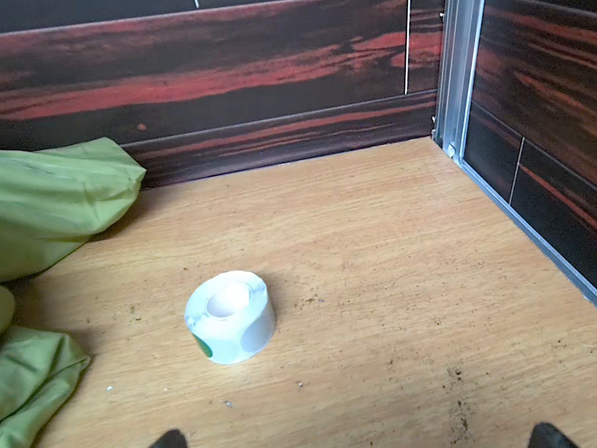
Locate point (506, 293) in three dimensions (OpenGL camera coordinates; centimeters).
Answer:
(15.3, -4.8, -23.5)

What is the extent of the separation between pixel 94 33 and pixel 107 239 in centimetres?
18.4

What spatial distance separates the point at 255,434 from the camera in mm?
197

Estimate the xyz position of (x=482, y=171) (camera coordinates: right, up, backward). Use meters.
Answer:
(0.241, 0.064, -0.430)

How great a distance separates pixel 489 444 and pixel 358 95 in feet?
1.250

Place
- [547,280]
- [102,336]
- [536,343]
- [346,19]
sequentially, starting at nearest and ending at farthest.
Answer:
[536,343]
[547,280]
[102,336]
[346,19]

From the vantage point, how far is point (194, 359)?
244mm

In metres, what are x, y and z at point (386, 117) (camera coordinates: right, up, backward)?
(0.122, 0.133, -0.466)

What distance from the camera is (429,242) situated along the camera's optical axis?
29.2cm

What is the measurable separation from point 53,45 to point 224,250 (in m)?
0.247

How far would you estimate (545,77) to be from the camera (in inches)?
11.64

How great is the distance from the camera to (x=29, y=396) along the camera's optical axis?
0.729 feet

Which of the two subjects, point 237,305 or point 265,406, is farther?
point 237,305

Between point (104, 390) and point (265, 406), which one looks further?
point (104, 390)

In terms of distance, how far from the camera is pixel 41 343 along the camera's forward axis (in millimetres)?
240

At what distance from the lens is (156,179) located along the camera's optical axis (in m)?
0.471

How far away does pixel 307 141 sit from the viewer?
1.537 ft

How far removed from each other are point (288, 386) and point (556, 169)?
298 mm

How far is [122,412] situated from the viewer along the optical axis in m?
0.224

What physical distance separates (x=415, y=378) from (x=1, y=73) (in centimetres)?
45.4

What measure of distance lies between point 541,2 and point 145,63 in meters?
0.382

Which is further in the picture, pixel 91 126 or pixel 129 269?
pixel 91 126

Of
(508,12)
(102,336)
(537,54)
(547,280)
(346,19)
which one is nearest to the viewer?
(547,280)
